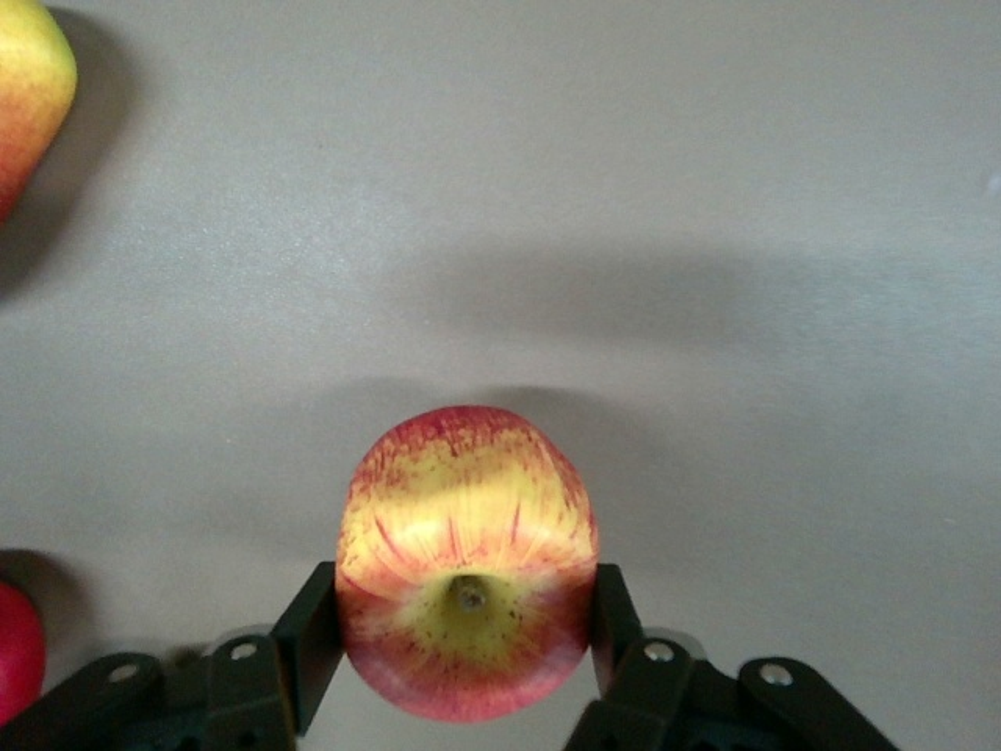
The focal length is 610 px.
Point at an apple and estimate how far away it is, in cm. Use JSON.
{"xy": [466, 543], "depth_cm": 13.3}
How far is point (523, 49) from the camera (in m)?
0.197
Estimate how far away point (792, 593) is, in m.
0.234
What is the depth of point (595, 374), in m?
0.217
